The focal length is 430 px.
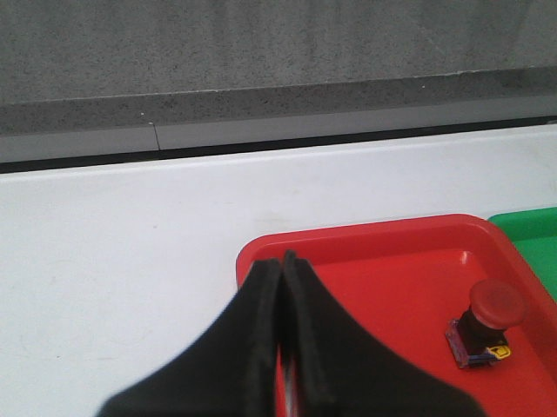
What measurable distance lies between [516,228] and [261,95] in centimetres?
31.1

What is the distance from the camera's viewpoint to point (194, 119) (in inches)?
20.11

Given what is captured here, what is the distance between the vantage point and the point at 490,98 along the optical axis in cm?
57.7

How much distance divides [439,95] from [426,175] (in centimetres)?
10.2

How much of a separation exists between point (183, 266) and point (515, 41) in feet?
1.743

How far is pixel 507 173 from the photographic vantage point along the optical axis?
1.762 ft

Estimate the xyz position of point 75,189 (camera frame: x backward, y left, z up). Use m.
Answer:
(-0.506, 0.240, -0.001)

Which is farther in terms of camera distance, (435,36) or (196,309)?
(435,36)

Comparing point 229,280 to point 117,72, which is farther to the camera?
point 117,72

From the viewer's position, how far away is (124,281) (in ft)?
1.350

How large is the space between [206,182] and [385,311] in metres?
0.256

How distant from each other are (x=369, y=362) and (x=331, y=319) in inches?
0.66

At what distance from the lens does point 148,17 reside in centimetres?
64.2

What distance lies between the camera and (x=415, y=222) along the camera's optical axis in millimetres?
428

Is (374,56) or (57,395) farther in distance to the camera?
(374,56)

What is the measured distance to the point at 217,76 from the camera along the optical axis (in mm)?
513

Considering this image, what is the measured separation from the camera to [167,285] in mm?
409

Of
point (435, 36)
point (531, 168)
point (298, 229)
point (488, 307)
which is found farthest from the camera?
point (435, 36)

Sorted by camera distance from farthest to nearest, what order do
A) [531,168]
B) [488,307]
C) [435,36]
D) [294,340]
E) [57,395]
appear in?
[435,36]
[531,168]
[57,395]
[488,307]
[294,340]

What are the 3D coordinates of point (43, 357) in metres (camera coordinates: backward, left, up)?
(-0.357, 0.195, -0.140)

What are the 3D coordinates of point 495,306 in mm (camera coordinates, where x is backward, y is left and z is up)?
(-307, -154, -83)

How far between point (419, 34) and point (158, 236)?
452 millimetres

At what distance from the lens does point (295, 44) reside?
1.907 ft
